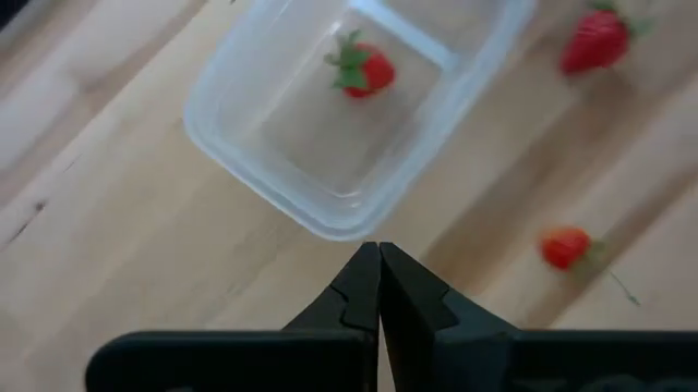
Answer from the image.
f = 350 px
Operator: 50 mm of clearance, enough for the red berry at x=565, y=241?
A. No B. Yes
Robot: B.
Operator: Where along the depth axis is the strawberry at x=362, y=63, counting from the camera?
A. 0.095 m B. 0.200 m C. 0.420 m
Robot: B.
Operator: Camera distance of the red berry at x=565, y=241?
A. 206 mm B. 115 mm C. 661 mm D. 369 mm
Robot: A.
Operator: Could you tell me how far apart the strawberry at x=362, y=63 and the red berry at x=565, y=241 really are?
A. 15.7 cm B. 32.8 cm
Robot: A.
